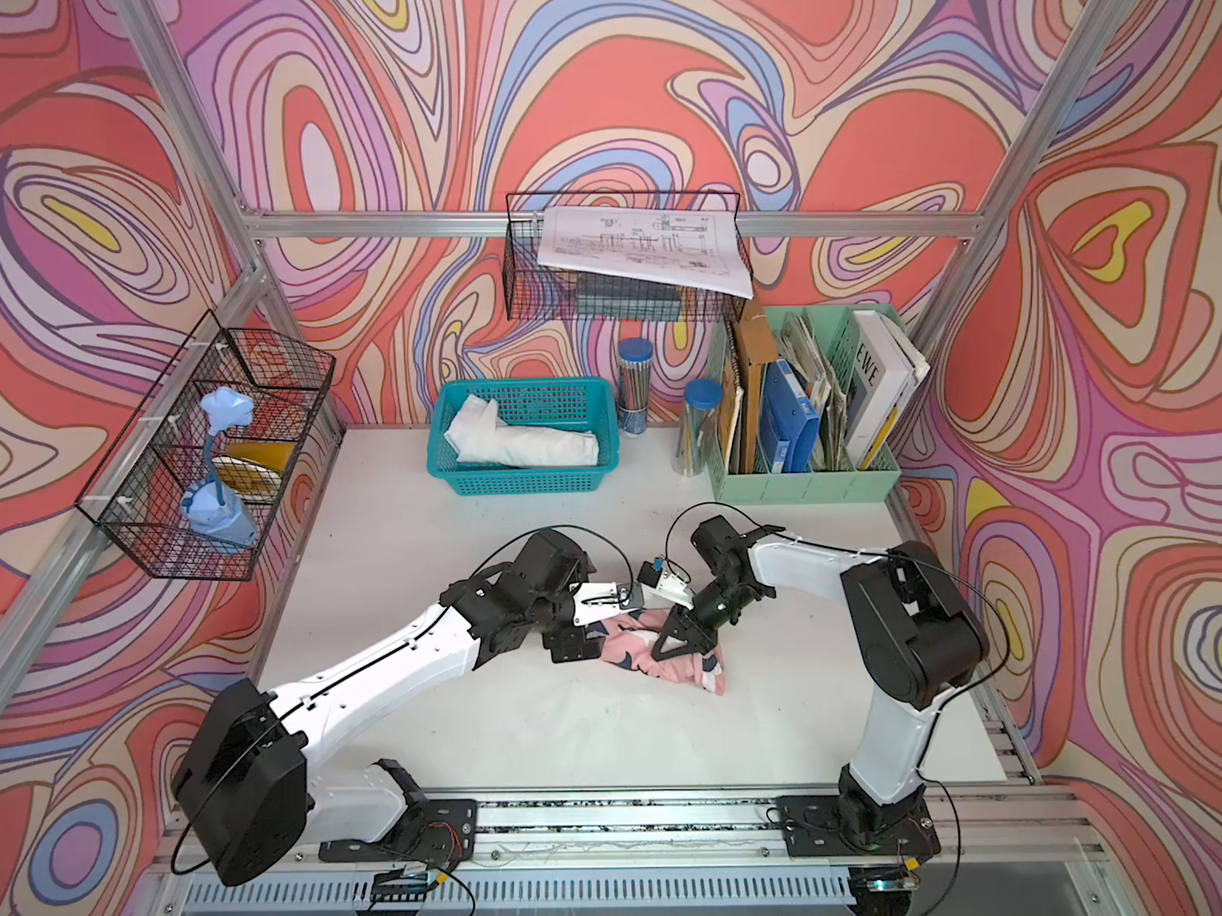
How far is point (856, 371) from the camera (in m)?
1.030
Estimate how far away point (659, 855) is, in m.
0.739
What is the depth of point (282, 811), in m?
0.408
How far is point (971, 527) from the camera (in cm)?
97.1
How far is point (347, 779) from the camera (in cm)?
56.5
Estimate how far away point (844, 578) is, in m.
0.541
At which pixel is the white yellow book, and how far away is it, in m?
(890, 373), 0.939 m
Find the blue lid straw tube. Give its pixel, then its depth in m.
(696, 419), 1.045 m
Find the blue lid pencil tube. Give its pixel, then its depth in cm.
(634, 376), 110.9 cm
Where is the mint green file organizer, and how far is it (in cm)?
(882, 476), 103.4 cm
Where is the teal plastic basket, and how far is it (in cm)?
(589, 404), 118.8 cm
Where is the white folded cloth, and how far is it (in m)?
(478, 433), 1.119 m
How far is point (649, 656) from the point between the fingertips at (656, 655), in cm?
1.5
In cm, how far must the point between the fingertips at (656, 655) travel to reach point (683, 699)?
7.2
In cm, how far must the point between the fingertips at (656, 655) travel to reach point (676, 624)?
7.6
